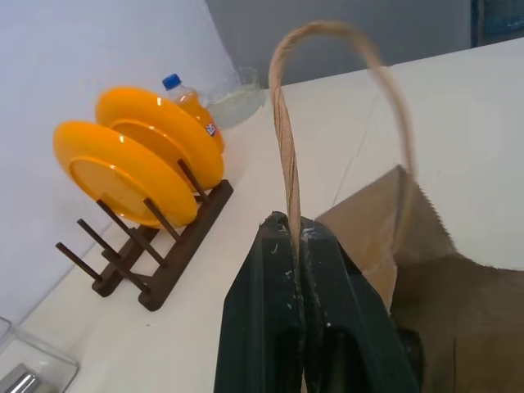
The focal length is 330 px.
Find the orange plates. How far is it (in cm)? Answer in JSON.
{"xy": [131, 164], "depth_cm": 33.5}
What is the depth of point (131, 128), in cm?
38.9
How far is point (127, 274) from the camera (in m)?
0.366
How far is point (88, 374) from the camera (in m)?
0.346
